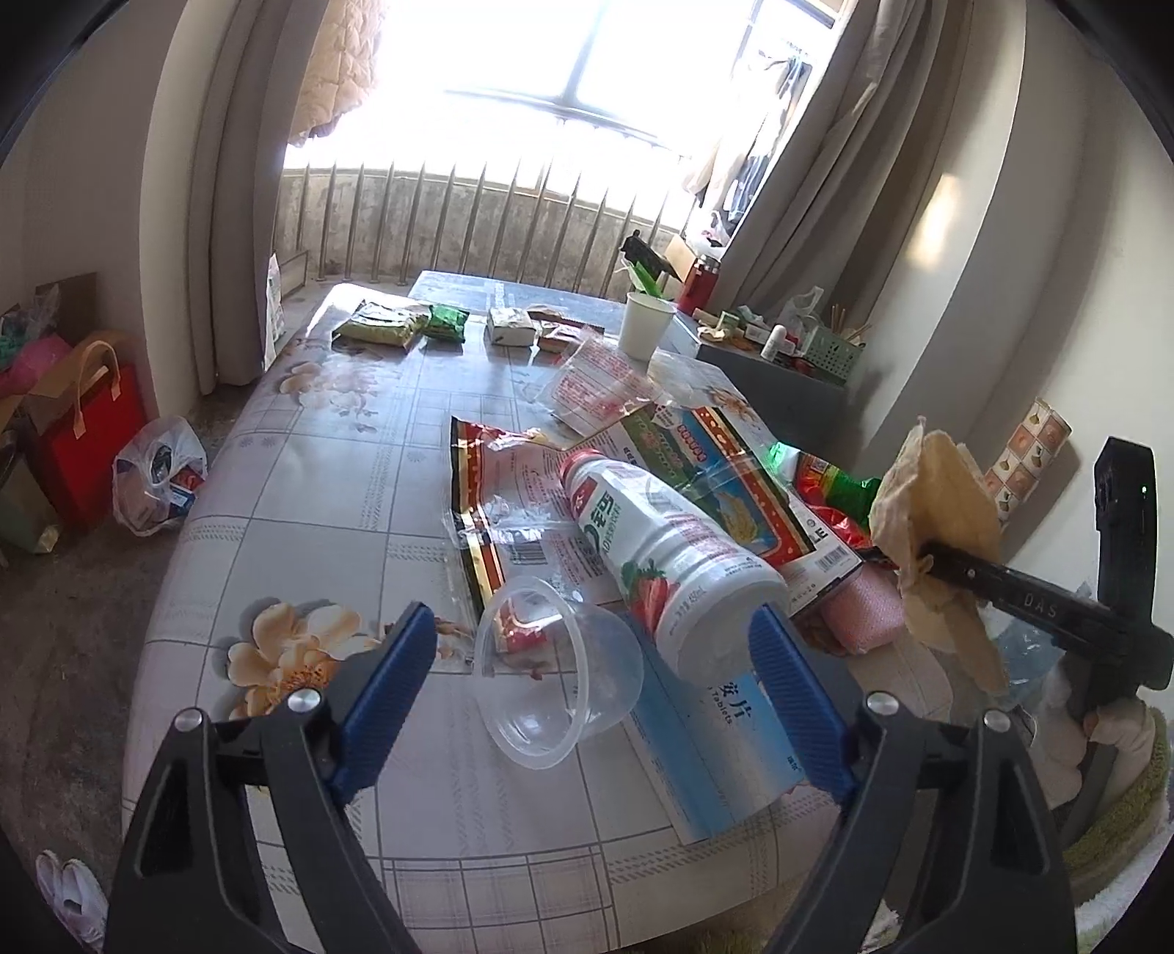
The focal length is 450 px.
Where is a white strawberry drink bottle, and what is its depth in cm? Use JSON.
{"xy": [687, 581], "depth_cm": 18.4}
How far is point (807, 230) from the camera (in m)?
1.13
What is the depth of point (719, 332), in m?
1.11
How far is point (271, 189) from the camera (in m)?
0.71
